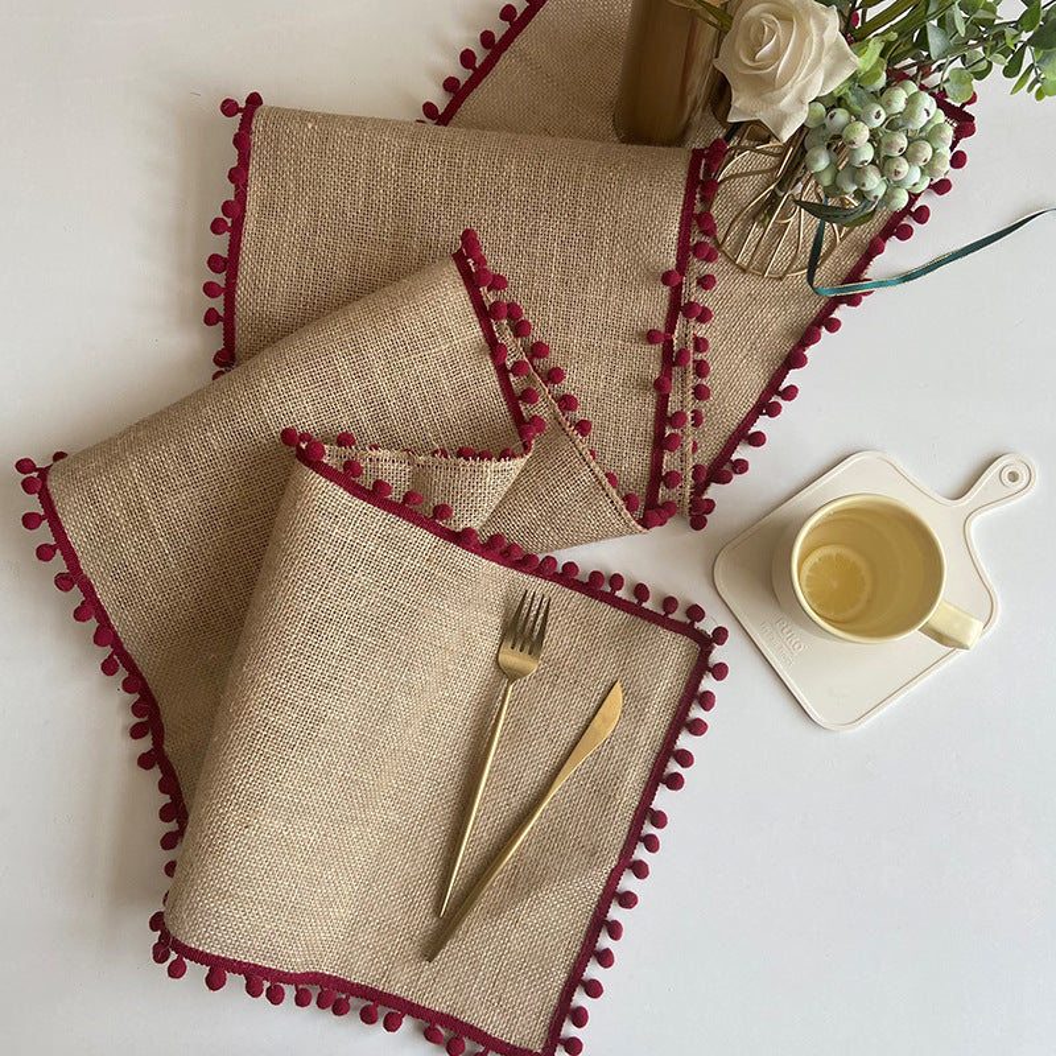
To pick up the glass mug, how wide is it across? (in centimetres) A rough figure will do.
9

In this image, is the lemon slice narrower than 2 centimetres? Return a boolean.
False

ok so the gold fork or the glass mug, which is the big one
gold fork

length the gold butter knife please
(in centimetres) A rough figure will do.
21

